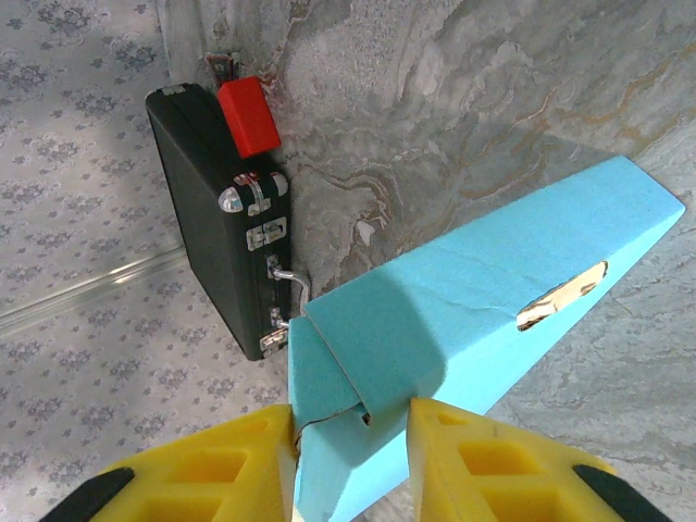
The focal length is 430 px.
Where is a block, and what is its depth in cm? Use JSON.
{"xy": [249, 114], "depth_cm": 35.5}
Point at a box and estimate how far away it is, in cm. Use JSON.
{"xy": [489, 283], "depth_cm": 11.2}
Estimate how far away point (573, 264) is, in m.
0.119
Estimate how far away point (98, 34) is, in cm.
50.0
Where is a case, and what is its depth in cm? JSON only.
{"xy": [207, 207], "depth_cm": 40.0}
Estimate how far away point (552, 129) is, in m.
0.165
